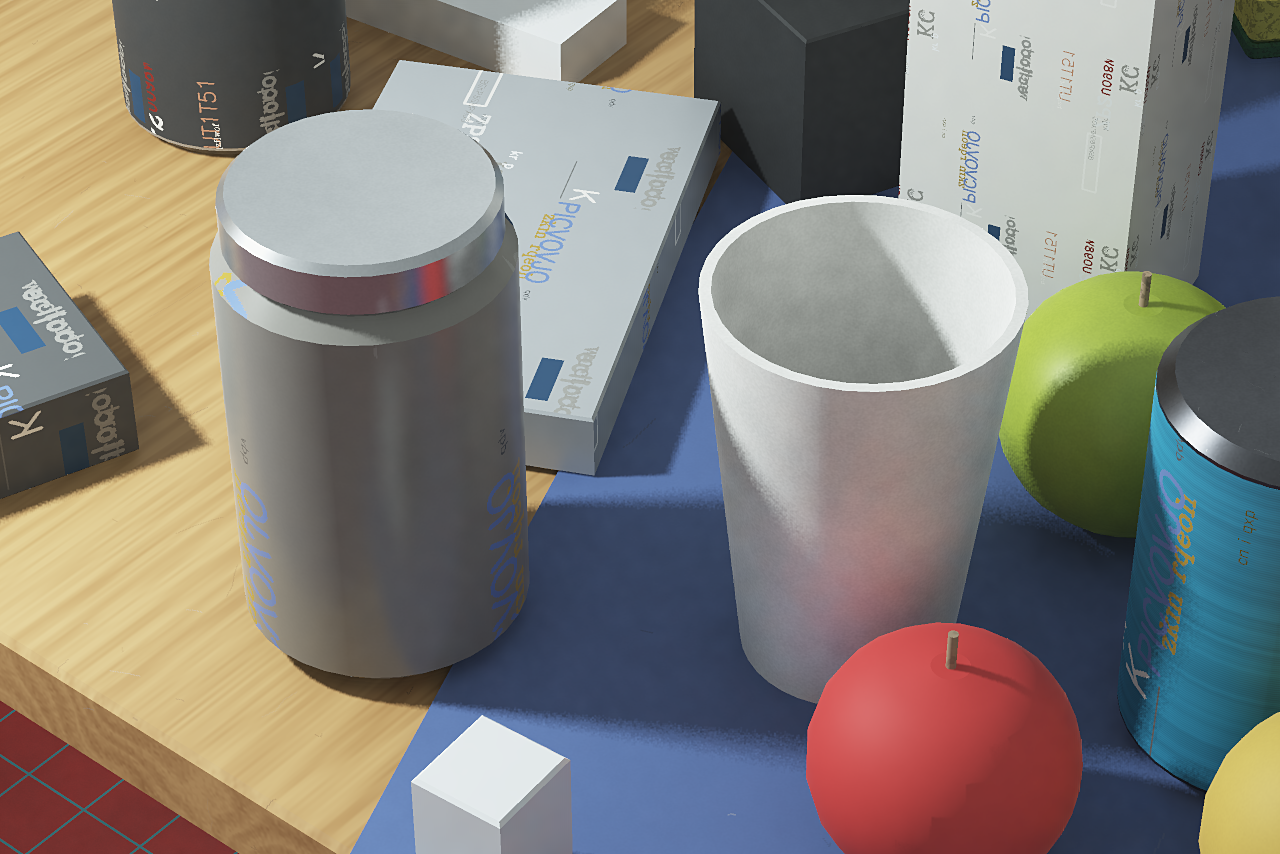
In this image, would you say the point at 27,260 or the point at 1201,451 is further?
the point at 27,260

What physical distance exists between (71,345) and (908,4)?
0.272 m

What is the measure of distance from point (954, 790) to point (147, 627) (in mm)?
237

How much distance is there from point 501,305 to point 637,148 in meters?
0.221

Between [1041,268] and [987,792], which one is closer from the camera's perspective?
[987,792]

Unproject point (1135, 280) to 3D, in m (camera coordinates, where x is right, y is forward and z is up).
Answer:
(0.133, 0.858, 0.039)

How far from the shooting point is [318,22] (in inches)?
39.76

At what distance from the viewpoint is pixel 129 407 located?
900 mm

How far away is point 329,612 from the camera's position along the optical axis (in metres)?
0.815

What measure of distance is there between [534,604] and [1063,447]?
14.7 centimetres

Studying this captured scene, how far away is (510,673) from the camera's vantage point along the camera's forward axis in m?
0.836

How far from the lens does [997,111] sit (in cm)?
87.9

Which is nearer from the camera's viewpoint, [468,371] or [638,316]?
[468,371]

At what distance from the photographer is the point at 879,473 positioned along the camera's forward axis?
765 mm

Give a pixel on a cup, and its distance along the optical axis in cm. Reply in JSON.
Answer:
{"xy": [854, 460], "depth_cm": 76.2}

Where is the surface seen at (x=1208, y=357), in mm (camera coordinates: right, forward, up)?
(135, 761, 17)

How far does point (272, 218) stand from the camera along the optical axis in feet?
2.507

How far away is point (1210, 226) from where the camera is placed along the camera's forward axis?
0.991 meters
